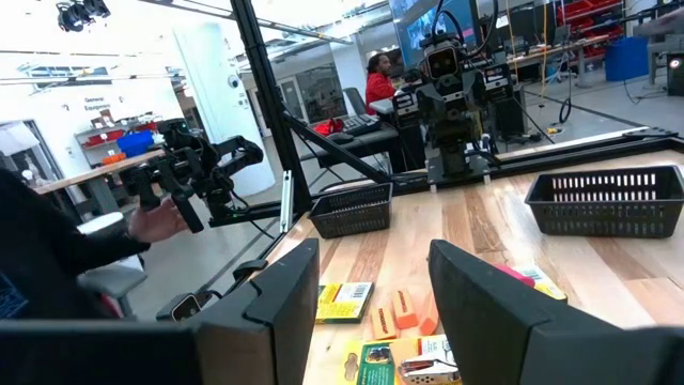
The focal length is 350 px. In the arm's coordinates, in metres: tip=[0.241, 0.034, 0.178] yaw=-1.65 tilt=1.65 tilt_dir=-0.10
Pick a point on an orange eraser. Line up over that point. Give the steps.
Orange eraser: at (404, 311)
Where the gripper would land: below the picture
Error right in the picture ~ 0.010 m
Error up in the picture ~ 0.240 m
Picture right, in the arm's axes = (cos(yaw), sin(yaw)) = (cos(-1.65), sin(-1.65)) = (-0.079, -0.997)
Picture up, in the arm's axes = (-sin(yaw), cos(yaw)) = (0.997, -0.079)
Move = error right * picture right + error up * picture up = 0.010 * (-0.079, -0.997) + 0.240 * (0.997, -0.079) = (0.238, -0.029) m
Goal = tip + move = (0.241, 0.034) + (0.238, -0.029) = (0.479, 0.005) m
Length of the move = sqrt(0.238**2 + (-0.029)**2) = 0.240 m
Lined up before moving (within 0.02 m)? 0.240 >= 0.02, so no
